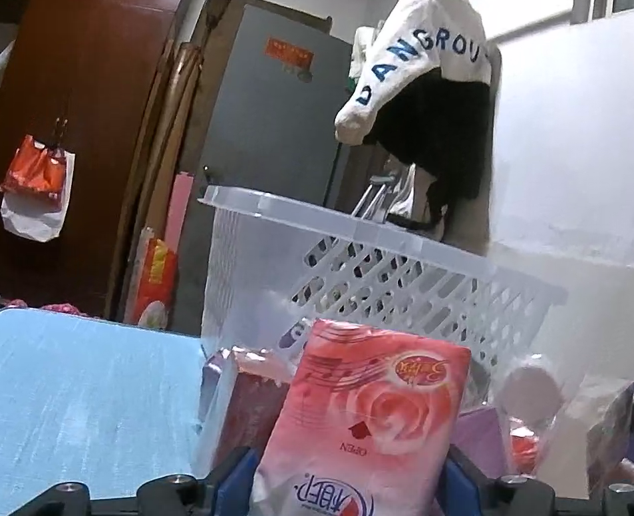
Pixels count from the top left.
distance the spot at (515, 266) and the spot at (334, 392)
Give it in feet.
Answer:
4ft.
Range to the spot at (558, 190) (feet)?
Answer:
4ft.
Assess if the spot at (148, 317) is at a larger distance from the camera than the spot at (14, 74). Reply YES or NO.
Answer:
YES.
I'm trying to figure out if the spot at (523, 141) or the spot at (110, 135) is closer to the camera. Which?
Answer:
The spot at (523, 141).
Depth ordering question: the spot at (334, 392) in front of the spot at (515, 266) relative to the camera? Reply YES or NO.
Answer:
YES.
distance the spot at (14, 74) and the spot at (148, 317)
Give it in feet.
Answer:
5ft.
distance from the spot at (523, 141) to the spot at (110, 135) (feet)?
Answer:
6ft.
